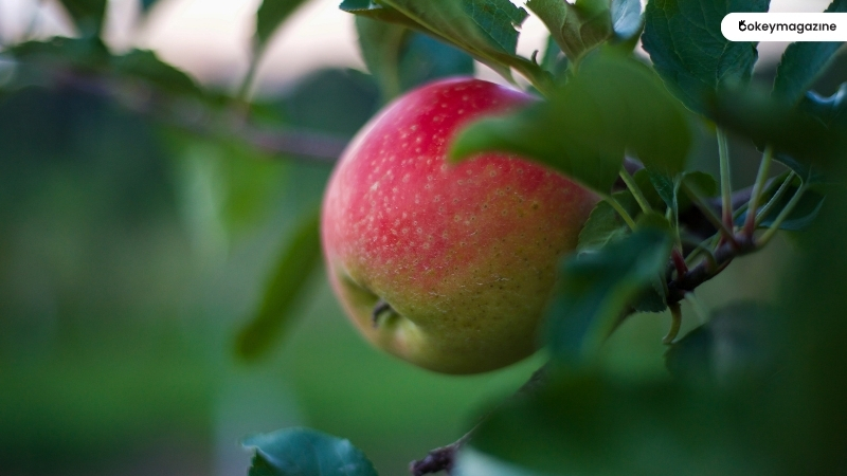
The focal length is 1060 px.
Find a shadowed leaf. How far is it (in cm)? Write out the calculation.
Position in the image: (283, 291)
Opposite edges: (248, 359), (318, 214)
Apparent size = √((318 - 248)² + (359 - 214)²) = 161 px
Physical size ≈ 5.7 cm
Distance = focal length · physical size / apparent size = 1060 · 5.7 / 161 = 37.5 cm
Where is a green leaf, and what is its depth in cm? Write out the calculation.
Position in the image: (592, 124)
Opposite edges: (452, 143), (683, 115)
Apparent size = √((683 - 452)² + (143 - 115)²) = 233 px
Physical size ≈ 4.5 cm
Distance = focal length · physical size / apparent size = 1060 · 4.5 / 233 = 20.5 cm
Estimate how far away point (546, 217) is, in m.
0.257
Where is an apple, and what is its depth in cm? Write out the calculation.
Position in the image: (446, 233)
Opposite edges: (422, 87), (471, 372)
Apparent size = √((471 - 422)² + (372 - 87)²) = 289 px
Physical size ≈ 7.2 cm
Distance = focal length · physical size / apparent size = 1060 · 7.2 / 289 = 26.4 cm
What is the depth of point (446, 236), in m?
0.256
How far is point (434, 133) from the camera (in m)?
0.266
